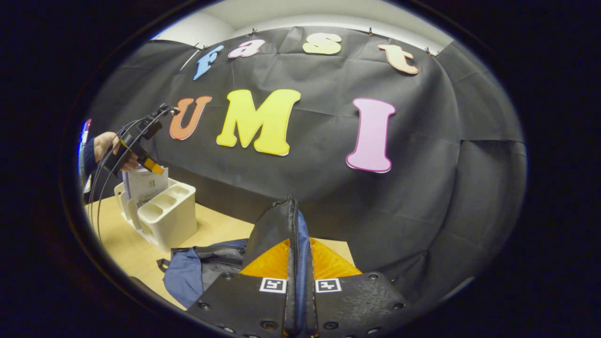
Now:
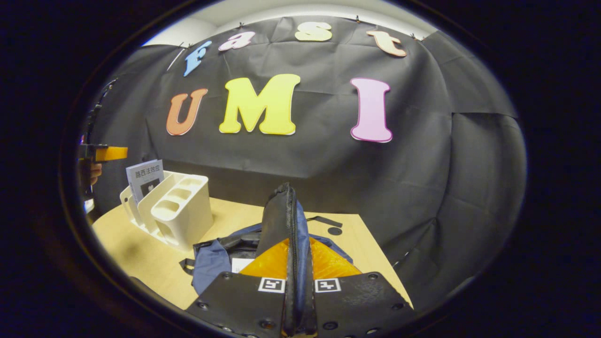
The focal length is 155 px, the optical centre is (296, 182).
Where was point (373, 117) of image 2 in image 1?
[373, 143]
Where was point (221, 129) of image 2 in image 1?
[218, 141]
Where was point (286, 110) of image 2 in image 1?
[282, 129]
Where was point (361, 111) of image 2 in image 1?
[361, 136]
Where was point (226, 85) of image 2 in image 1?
[228, 96]
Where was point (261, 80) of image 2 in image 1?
[262, 93]
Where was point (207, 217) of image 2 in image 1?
[190, 225]
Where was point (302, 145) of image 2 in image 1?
[294, 168]
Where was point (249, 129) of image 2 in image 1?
[243, 145]
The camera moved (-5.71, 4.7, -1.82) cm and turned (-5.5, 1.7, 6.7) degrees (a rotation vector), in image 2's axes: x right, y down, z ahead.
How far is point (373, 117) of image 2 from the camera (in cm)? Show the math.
Same point in image 1: (373, 143)
Lens distortion: too large to triangulate
Estimated depth ≈ 47.0 cm
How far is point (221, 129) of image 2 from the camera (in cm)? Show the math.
Same point in image 1: (218, 141)
Lens distortion: too large to triangulate
Estimated depth ≈ 59.6 cm
